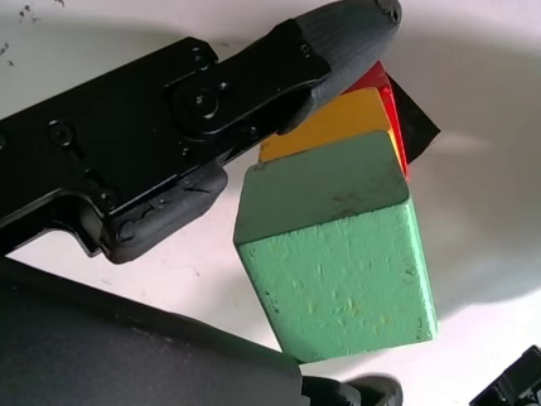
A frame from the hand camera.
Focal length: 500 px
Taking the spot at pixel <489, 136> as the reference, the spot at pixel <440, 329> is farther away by 2.5 inches.
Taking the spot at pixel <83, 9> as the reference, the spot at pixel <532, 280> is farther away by 2.2 inches.
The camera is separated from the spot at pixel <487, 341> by 12.7 inches.
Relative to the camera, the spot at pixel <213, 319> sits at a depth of 12.9 inches.
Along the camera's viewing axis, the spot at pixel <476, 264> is 11.6 inches out.
